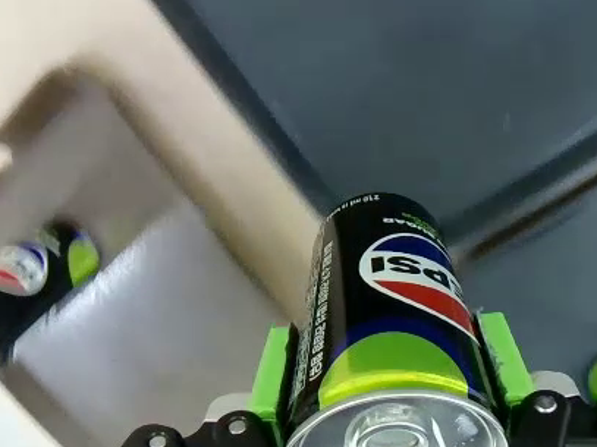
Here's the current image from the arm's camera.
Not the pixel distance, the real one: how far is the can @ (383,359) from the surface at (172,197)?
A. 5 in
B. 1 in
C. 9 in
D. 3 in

C

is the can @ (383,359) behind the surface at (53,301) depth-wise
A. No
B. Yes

A

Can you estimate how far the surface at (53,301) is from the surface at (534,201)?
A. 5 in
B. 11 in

B

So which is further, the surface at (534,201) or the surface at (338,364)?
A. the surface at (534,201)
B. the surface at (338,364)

A

